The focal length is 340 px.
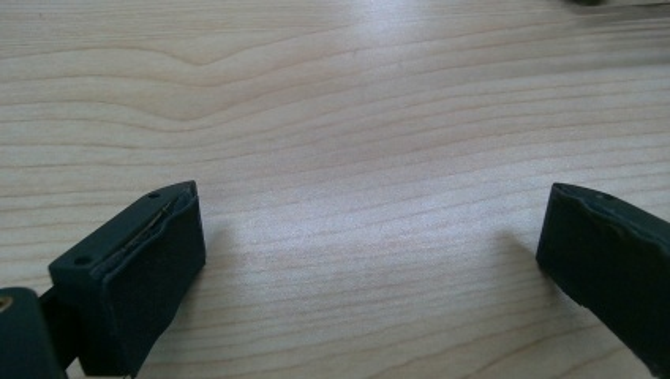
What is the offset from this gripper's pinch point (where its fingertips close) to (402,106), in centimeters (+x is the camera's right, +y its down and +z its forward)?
(1.3, -3.1, 0.8)

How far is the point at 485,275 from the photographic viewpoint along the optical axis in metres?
0.10

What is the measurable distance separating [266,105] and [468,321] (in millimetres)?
93

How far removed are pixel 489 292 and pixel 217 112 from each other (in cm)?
10.3

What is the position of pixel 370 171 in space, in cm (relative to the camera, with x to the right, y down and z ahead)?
(1.1, -0.6, 11.0)

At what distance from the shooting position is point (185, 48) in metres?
0.13

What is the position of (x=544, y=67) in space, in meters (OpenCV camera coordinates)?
(0.078, -0.046, 0.126)

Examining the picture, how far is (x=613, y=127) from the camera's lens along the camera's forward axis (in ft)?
0.38

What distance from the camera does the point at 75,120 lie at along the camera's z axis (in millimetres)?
118

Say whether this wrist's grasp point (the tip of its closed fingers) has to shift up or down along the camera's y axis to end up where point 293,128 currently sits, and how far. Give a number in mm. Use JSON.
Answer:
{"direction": "up", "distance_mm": 23}

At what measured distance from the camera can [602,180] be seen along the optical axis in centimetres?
10.8

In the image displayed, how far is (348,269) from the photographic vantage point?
0.320ft

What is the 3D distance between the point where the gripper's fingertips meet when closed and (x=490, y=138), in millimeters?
46

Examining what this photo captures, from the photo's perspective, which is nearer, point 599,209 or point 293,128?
point 599,209

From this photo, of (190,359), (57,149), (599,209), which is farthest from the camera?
(57,149)

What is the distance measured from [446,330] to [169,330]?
74 mm

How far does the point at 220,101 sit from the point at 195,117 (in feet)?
0.03

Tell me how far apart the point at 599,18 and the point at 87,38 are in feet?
0.66

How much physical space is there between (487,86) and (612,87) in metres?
0.04

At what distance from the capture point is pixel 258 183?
4.25 inches

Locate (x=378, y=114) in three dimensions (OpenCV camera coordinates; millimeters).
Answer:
(15, -26, 118)

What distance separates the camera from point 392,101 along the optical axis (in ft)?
0.40

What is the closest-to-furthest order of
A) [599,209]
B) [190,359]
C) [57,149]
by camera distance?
[599,209] → [190,359] → [57,149]

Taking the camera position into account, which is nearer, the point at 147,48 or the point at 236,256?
the point at 236,256

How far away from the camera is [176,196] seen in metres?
0.08

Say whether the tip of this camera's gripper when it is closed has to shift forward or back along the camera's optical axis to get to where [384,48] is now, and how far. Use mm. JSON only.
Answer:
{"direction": "forward", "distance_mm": 18}
